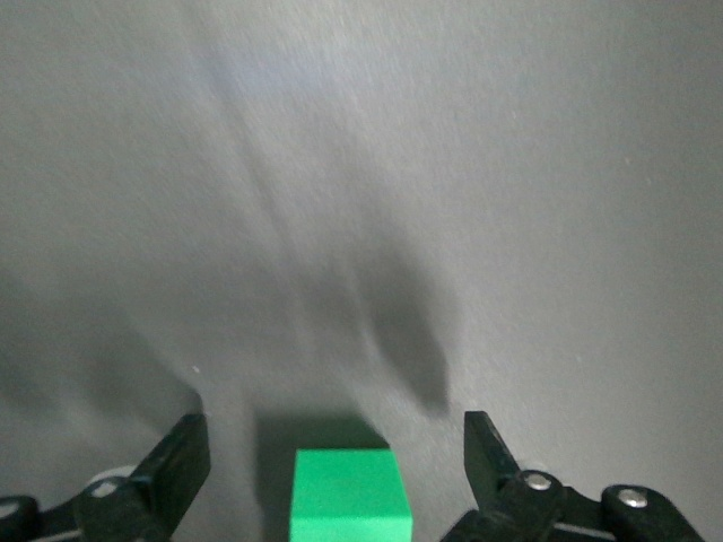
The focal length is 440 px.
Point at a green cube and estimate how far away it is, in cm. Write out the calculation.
Position in the image: (347, 495)
Endpoints: (292, 495), (406, 495)
Size in the image = 406 - 292 = 114 px
Physical size ≈ 3.5 cm
Distance from the camera = focal length × physical size / size in the image = 440 × 3.5 / 114 = 13.5 cm
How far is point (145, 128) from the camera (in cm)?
13.3
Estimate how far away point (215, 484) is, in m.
0.157
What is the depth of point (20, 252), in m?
0.135
